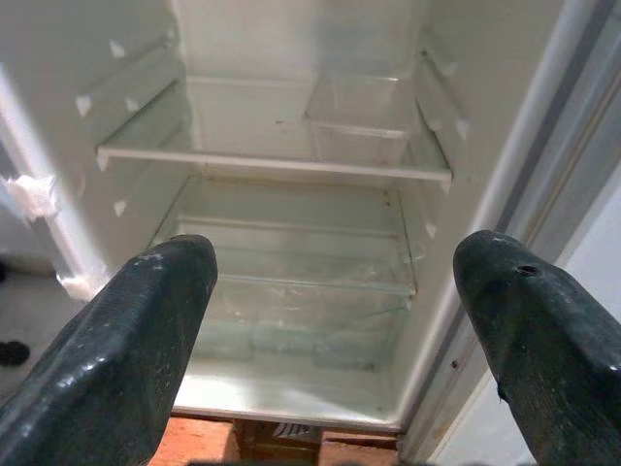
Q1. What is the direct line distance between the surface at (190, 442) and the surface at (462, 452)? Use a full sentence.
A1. The Euclidean distance from the surface at (190, 442) to the surface at (462, 452) measures 16.1 inches.

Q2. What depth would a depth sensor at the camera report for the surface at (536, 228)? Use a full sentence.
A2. The range from the camera to the surface at (536, 228) is 10.9 inches.

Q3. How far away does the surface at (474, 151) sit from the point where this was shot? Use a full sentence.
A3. The surface at (474, 151) is at a depth of 13.3 inches.

